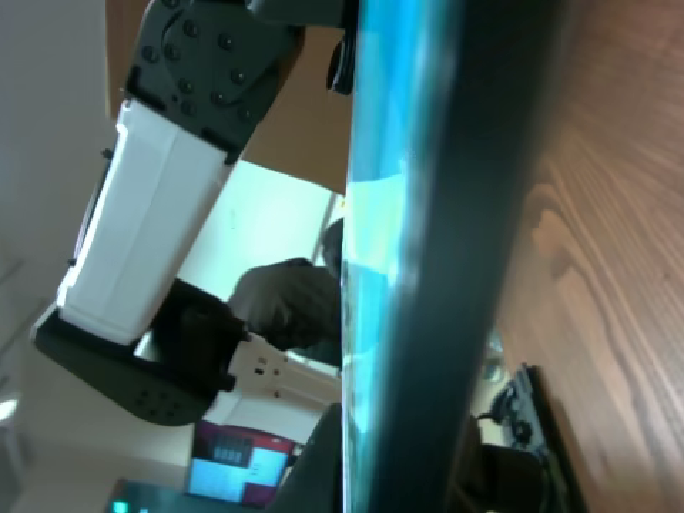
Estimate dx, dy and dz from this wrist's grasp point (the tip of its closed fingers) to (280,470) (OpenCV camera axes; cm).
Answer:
(-23.6, 77.0, 165.5)

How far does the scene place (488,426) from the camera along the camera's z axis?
1.842 feet

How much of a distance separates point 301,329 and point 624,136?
5.785 feet

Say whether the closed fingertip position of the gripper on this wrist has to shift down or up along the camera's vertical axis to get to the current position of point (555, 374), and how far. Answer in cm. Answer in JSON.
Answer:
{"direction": "down", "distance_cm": 10.1}

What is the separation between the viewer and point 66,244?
10.015 feet

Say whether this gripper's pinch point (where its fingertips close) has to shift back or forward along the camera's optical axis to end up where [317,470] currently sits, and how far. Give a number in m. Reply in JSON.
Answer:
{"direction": "back", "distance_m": 0.029}

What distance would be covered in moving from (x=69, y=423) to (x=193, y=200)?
428.3 cm

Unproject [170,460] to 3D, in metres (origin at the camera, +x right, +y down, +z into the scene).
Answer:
(-1.436, 1.720, 3.980)

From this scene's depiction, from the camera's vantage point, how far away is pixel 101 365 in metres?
0.32

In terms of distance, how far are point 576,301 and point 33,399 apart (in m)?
4.20

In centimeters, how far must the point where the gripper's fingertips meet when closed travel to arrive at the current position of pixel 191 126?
17.2

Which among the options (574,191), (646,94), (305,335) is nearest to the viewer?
(646,94)

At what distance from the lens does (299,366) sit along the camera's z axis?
39.4 centimetres

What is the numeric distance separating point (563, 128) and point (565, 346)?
32.4cm

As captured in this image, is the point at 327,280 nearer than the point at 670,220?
No

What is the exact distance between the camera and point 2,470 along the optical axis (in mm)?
3860

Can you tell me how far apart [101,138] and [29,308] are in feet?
4.51

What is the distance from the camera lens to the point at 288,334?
6.912 ft

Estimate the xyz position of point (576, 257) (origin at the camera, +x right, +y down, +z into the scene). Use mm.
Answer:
(280, 1, 532)

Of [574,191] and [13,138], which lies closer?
[574,191]

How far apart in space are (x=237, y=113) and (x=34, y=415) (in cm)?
440.3

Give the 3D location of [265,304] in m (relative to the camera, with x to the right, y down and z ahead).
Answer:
(-0.352, 0.223, 2.193)

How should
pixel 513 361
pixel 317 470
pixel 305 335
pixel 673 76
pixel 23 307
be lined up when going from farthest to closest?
pixel 23 307, pixel 305 335, pixel 513 361, pixel 673 76, pixel 317 470

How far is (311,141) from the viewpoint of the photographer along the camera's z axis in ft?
2.59

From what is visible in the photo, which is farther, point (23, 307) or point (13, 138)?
point (23, 307)

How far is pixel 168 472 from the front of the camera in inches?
158.28

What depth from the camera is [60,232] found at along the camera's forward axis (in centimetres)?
301.6
